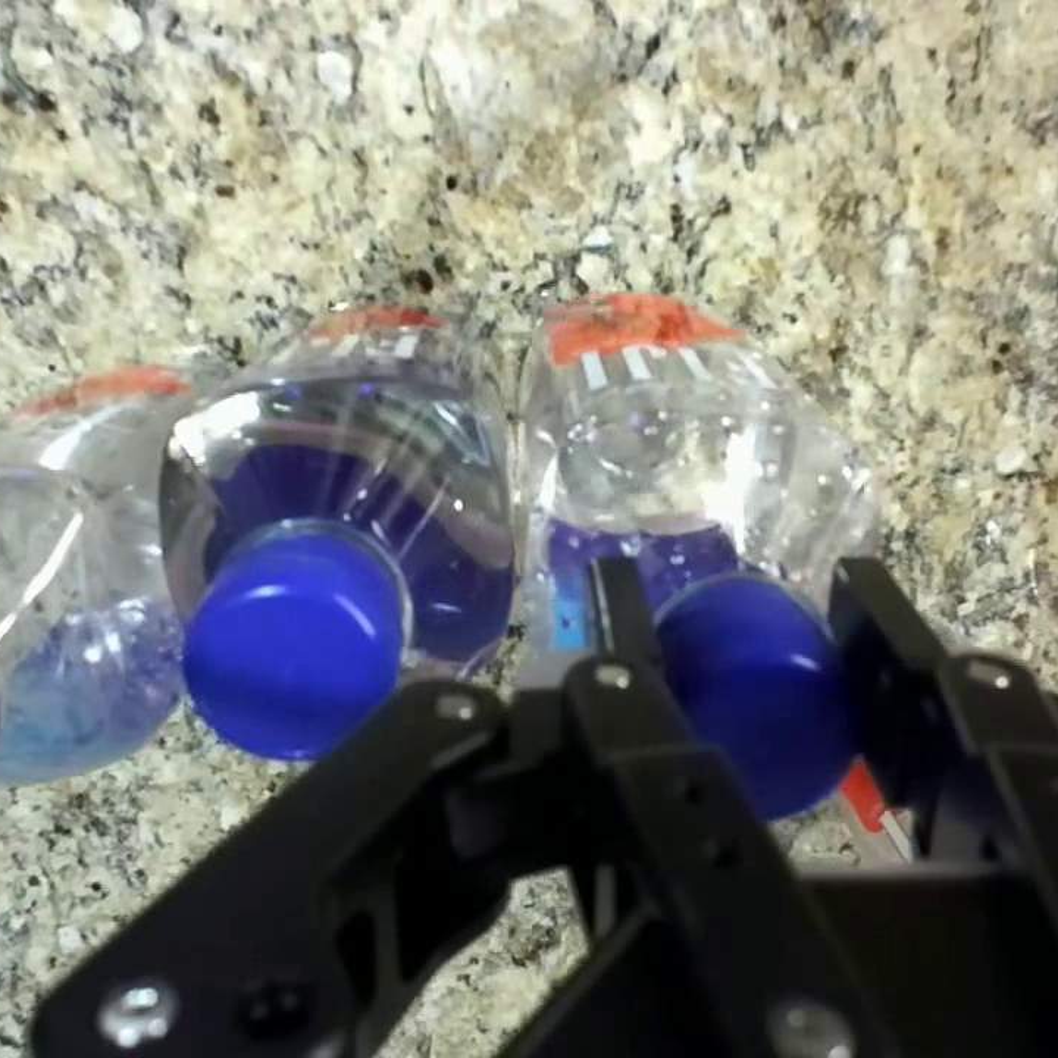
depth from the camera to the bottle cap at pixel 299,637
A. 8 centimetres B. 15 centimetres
B
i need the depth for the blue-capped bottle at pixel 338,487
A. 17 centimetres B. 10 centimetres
A
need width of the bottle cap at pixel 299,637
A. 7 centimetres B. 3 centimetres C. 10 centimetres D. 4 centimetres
B
